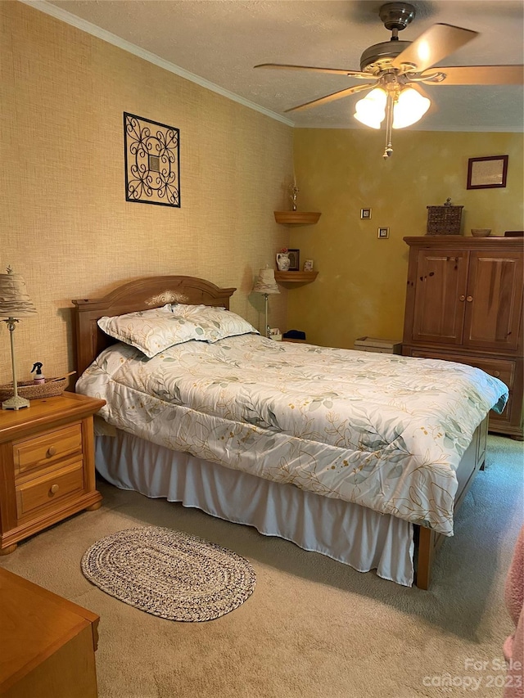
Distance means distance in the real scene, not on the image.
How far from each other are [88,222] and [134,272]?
476 millimetres

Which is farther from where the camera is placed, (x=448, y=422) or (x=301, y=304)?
(x=301, y=304)

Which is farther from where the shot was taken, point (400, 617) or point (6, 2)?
point (6, 2)

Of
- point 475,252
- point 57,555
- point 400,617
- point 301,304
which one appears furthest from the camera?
point 301,304

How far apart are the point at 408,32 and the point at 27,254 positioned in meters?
2.39

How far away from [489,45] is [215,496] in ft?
9.37

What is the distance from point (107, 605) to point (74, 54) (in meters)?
2.87

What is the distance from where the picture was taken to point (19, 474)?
2.38 metres

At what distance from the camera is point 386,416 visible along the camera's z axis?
7.19 feet

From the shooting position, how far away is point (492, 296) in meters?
3.96

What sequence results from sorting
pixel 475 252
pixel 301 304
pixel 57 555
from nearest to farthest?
1. pixel 57 555
2. pixel 475 252
3. pixel 301 304

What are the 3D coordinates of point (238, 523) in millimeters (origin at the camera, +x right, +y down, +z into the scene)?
(-120, 897, 2633)

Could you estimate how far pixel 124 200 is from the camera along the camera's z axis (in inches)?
131

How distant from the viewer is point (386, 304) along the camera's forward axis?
4.79 meters

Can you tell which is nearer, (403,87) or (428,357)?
(403,87)

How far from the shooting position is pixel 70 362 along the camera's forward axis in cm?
309

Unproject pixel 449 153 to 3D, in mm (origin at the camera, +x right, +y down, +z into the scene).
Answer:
(1604, -1670, 4367)

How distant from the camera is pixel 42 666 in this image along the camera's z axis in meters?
1.24

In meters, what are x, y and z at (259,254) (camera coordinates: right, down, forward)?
(-0.03, -0.87, 4.69)

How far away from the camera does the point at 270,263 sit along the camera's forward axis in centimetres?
488

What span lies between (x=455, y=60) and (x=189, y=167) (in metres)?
1.88

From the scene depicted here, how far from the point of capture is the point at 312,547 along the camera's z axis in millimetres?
2420

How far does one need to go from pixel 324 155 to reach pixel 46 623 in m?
4.49
